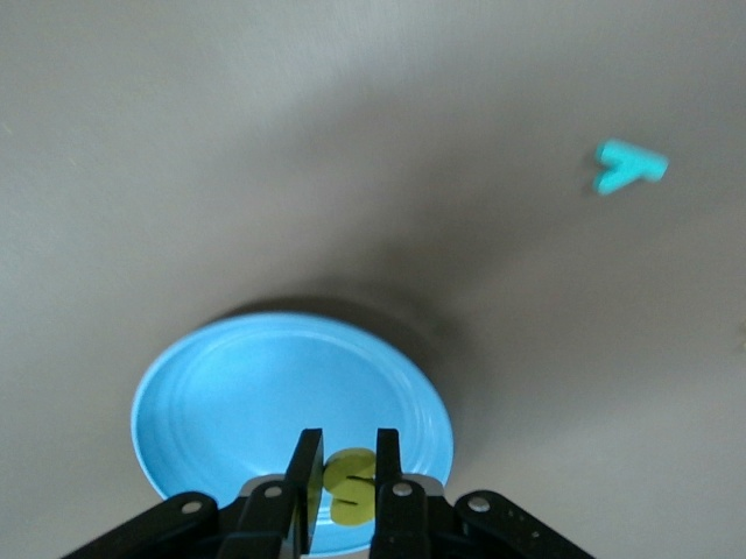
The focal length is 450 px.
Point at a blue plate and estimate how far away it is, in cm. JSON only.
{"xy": [224, 407], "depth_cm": 28.7}
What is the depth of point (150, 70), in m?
0.21
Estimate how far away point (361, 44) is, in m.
0.21
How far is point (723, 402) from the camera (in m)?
0.29
